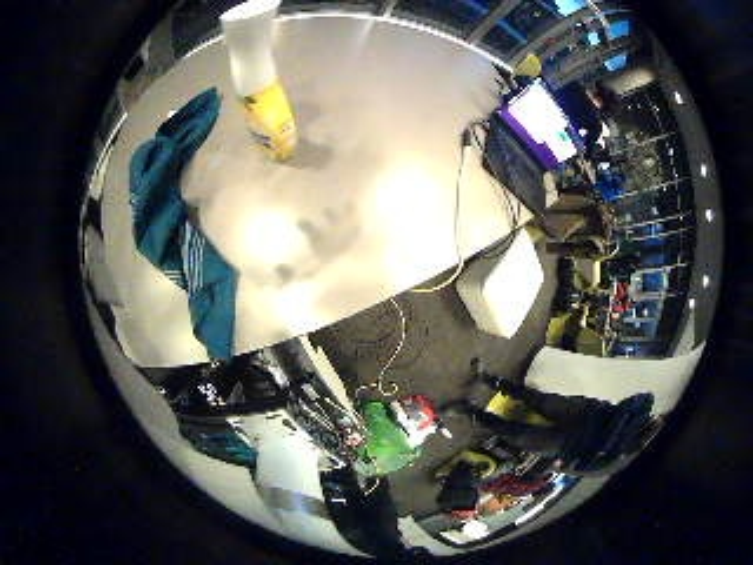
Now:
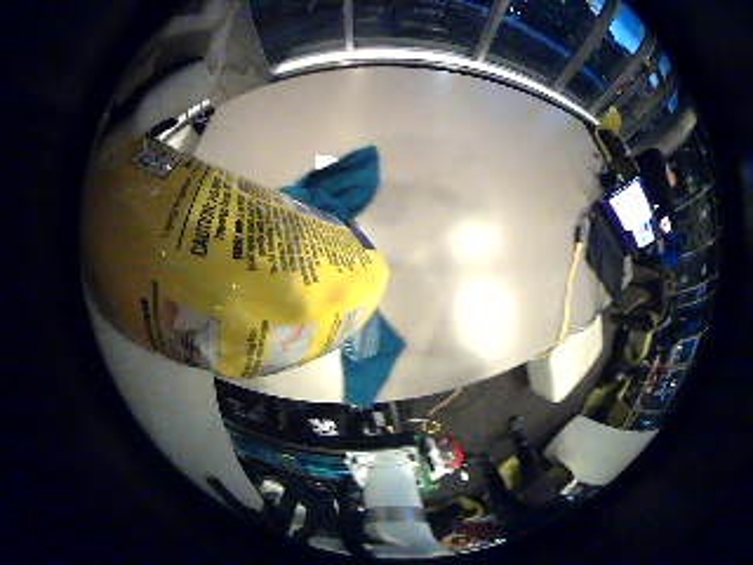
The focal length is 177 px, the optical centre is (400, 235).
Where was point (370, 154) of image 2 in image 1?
[210, 95]
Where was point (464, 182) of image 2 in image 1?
[304, 95]
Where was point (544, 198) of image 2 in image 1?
[414, 104]
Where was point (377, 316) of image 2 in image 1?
[202, 243]
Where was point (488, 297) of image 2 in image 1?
[330, 204]
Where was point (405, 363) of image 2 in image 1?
[245, 299]
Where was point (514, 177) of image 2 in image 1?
[371, 86]
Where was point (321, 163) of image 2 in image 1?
[170, 117]
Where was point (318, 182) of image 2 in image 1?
[170, 135]
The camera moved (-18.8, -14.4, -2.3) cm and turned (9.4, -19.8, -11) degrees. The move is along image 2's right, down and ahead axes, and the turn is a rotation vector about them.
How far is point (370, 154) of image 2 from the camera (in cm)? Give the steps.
Same point in image 1: (210, 95)
Lens distortion: too large to triangulate
Depth by eye ≈ 35.5 cm
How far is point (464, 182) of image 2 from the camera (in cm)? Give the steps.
Same point in image 1: (304, 95)
Lens distortion: too large to triangulate
Depth by eye ≈ 40.0 cm
